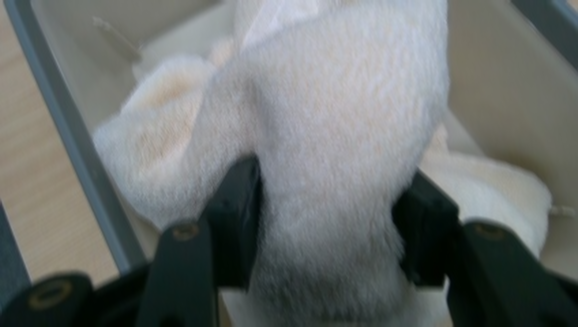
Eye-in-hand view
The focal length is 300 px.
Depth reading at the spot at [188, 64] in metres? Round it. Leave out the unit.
0.14

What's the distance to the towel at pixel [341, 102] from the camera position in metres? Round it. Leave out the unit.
0.08

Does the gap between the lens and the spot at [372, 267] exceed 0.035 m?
Yes.

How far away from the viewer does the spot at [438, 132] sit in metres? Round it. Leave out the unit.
0.18

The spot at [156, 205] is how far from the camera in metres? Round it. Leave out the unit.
0.09

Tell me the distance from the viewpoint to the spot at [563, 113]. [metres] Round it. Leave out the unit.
0.13

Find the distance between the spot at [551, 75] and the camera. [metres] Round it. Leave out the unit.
0.13

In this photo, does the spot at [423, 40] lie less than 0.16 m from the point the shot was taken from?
Yes.

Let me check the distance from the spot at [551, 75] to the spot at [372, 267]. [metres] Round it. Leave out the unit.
0.12

